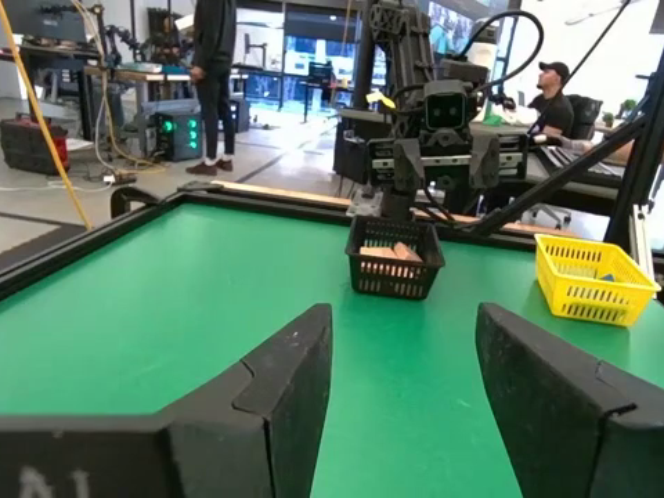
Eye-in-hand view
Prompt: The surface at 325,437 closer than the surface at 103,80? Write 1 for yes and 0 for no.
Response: 1

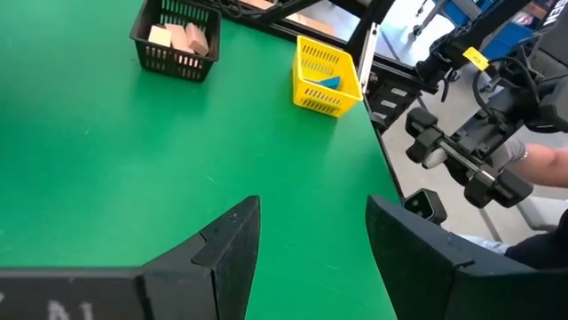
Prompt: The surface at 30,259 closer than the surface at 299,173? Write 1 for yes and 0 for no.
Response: 1

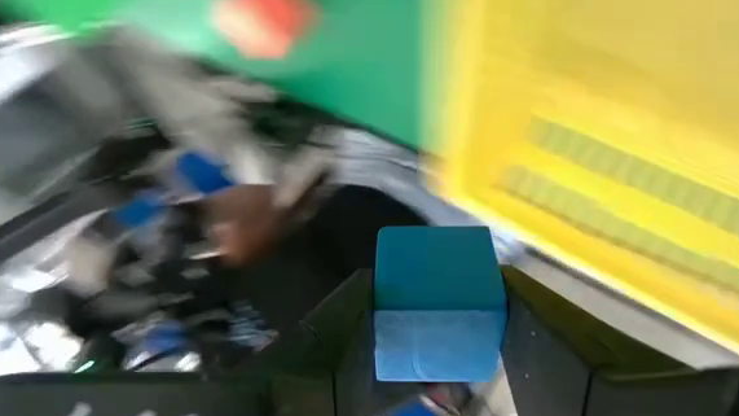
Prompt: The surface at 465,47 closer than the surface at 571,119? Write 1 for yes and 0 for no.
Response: 1

